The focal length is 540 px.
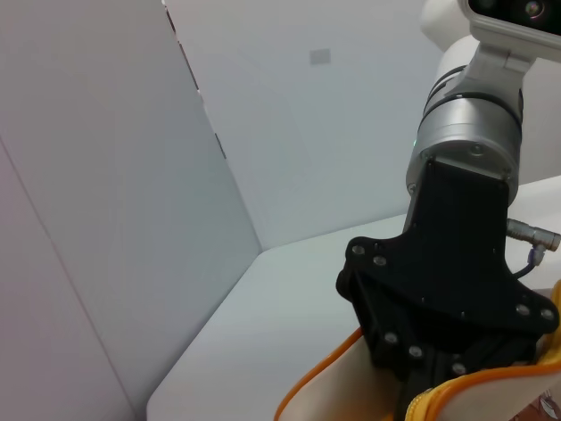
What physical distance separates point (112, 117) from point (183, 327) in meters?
0.263

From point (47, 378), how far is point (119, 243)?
0.168 metres

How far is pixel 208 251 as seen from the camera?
0.752 metres

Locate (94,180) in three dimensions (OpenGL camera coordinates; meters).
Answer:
(-0.198, 0.032, -0.580)

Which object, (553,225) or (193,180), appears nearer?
(553,225)

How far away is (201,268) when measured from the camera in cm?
72.4

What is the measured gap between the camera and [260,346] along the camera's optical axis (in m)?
0.579

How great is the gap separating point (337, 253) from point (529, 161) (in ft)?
1.008

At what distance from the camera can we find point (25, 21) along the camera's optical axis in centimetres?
54.7

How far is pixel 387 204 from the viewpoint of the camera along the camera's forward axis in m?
0.829

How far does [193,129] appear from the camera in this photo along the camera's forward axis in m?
0.807

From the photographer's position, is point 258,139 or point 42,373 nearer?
point 42,373

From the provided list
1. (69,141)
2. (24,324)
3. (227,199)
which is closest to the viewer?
(24,324)

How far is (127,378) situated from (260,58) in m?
0.489

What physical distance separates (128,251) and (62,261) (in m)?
0.097

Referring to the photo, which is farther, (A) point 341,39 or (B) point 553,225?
(A) point 341,39

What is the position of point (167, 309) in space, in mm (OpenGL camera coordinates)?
(-132, -117, -635)

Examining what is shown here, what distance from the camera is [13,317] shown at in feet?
1.463

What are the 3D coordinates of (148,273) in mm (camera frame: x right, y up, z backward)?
(-151, -72, -622)

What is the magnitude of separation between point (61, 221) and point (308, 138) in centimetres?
41.5

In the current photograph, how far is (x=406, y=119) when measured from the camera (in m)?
0.783

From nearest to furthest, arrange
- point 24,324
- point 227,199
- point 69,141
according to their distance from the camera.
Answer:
point 24,324 → point 69,141 → point 227,199

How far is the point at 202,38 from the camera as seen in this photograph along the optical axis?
81.8 cm
